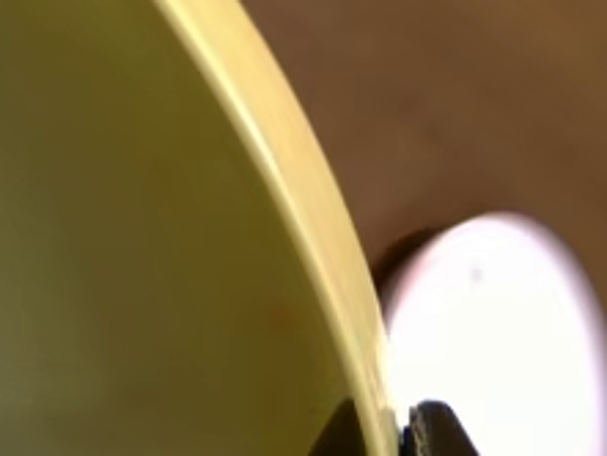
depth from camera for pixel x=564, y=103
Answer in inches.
21.5 inches
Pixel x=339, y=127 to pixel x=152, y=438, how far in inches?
11.1 inches
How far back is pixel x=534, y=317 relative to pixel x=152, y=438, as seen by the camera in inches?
12.9 inches
